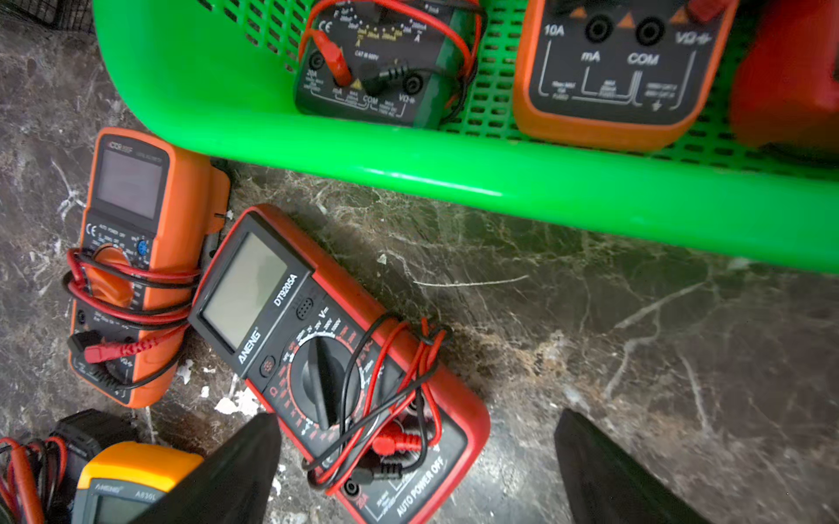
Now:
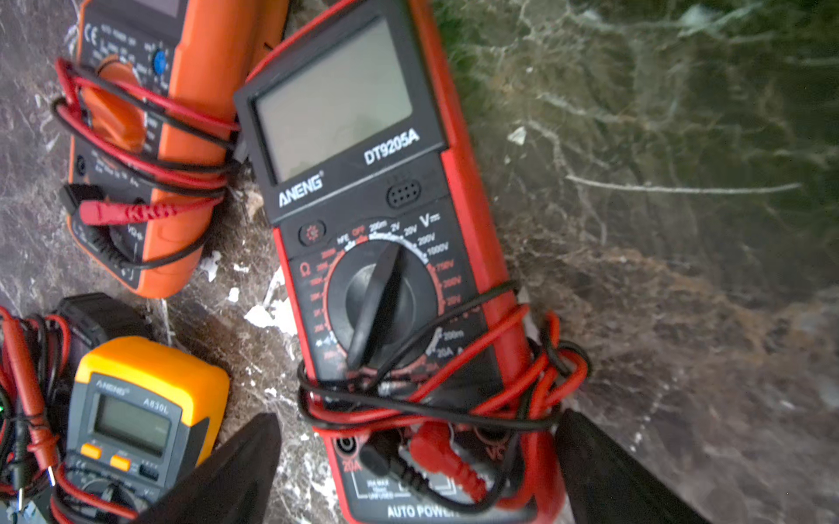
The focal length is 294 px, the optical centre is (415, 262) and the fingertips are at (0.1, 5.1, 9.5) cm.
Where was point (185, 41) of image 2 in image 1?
[160, 234]
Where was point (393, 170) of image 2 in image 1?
[293, 300]
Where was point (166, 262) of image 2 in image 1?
[151, 379]
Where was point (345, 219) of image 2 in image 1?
[281, 344]
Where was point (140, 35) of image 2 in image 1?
[128, 231]
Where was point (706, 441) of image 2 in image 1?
[520, 439]
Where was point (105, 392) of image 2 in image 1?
[102, 493]
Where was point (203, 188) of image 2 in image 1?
[176, 320]
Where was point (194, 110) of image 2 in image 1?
[167, 273]
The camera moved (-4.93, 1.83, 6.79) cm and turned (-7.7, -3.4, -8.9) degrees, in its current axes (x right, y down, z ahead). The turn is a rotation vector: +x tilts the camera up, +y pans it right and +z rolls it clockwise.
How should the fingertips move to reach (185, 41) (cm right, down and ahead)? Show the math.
Match in image 1: (160, 234)
Lens distortion: small, but non-square pixels can throw off triangulation
Estimated depth ≈ 11.8 cm
Right of the camera ≈ -9.3 cm
Down from the camera ≈ -8.3 cm
From the fingertips = (right, down, depth) - fingertips = (-9.3, -8.3, 11.8) - (0.1, 5.1, 9.5) = (-9.4, -13.4, 2.3) cm
Would closing now pinch that exact spot? no
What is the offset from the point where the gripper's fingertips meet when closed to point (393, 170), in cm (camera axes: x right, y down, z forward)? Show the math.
Match in image 1: (293, 300)
Lens distortion: small
With the camera's turn undone = (293, 300) rotated by (7.7, 3.4, 8.9) degrees = (312, 243)
Shift in x = 312 - 393 = -81 px
Pixels from centre = 312 - 415 = -103 px
Depth = (focal length * move right - pixels from centre * move ahead) / shift = (294 * (-4.93) - (-103) * 6.79) / (-81) = (-1449.42 - (-699.37)) / (-81) = -750.05 / (-81) = 9.3 cm
Right of the camera ≈ -0.7 cm
Down from the camera ≈ -2.7 cm
From the fingertips = (right, down, depth) - fingertips = (-0.7, -2.7, 9.3) - (0.1, 5.1, 9.5) = (-0.8, -7.8, -0.2) cm
Would closing now pinch that exact spot? no
